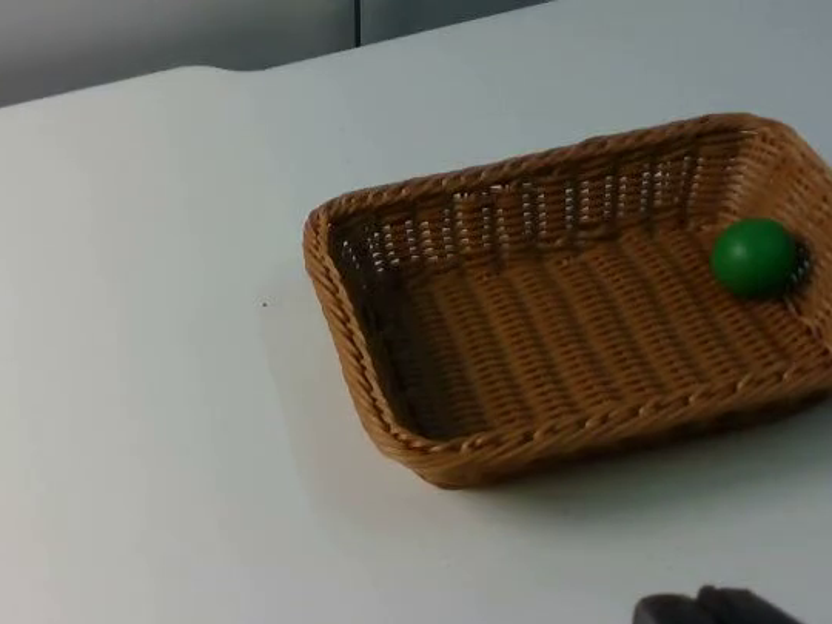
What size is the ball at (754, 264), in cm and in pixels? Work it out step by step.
Physical size: about 4.4 cm
Endpoints: (754, 219), (754, 298)
Size in the image = 298 - 219 = 79 px
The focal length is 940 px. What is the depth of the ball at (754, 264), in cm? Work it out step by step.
Depth = focal length * physical size / size in the image = 940 * 4.4 / 79 = 52.4 cm
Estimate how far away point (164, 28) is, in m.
0.75
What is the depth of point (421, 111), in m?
0.71
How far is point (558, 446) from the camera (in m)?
0.43
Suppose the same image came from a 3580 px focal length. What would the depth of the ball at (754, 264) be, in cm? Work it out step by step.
Depth = focal length * physical size / size in the image = 3580 * 4.4 / 79 = 199.4 cm
